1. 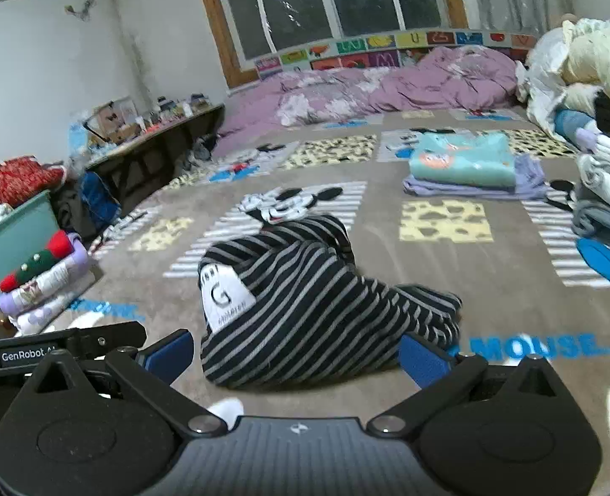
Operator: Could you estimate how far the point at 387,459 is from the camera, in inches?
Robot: 1.8 inches
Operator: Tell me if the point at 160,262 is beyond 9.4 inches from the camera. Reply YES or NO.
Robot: YES
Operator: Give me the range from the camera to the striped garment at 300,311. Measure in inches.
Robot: 9.4 inches
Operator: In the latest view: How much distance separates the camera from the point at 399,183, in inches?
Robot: 24.2 inches
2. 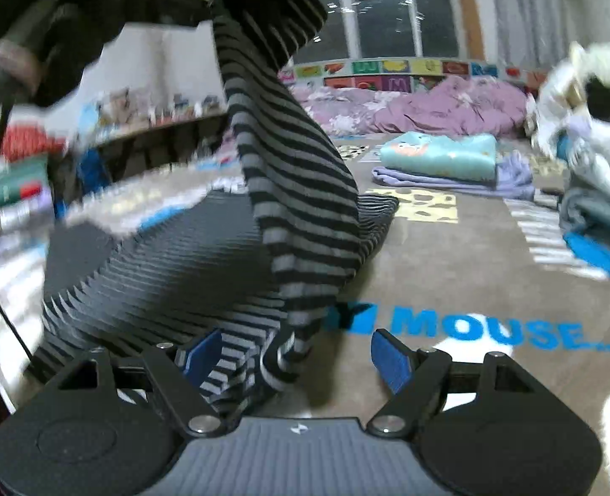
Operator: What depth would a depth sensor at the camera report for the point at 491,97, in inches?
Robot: 45.8 inches
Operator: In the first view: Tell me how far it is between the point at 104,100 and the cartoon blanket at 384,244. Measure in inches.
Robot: 84.9 inches
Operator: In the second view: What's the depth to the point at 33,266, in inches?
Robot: 13.3 inches
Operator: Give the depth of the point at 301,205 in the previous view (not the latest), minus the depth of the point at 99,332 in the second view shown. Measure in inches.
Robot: 17.2 inches
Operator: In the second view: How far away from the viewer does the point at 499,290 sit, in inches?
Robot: 8.3 inches
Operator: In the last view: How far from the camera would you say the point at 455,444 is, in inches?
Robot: 1.7 inches
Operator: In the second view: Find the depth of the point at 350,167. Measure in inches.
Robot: 26.1 inches
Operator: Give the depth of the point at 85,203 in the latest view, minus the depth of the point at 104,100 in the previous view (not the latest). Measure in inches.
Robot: -36.4 inches
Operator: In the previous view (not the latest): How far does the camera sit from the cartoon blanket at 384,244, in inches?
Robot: 17.4 inches
